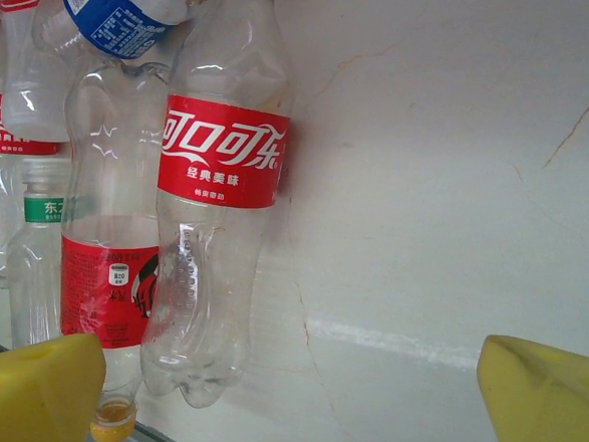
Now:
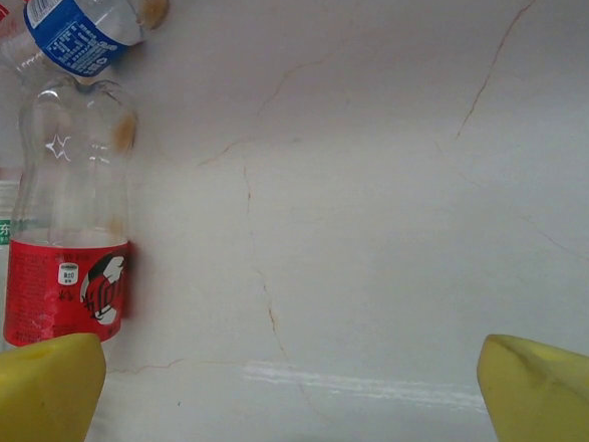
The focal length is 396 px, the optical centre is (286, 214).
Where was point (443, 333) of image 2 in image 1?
hidden
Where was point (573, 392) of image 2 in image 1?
on the gripper
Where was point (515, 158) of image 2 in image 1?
out of view
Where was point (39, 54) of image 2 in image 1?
[83, 38]
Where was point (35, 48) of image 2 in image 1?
[79, 31]
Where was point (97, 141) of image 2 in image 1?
[147, 126]
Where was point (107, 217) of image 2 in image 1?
[157, 206]
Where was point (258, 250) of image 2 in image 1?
[311, 262]
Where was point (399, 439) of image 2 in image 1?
out of view
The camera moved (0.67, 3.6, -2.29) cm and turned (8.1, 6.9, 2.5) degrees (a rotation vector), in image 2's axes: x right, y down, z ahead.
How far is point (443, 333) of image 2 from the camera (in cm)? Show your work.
In image 1: hidden, so can't triangulate
Depth ~ 19.6 cm
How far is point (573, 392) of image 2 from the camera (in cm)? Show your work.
In image 1: it moves with the camera, so can't triangulate
Depth ~ 6.5 cm
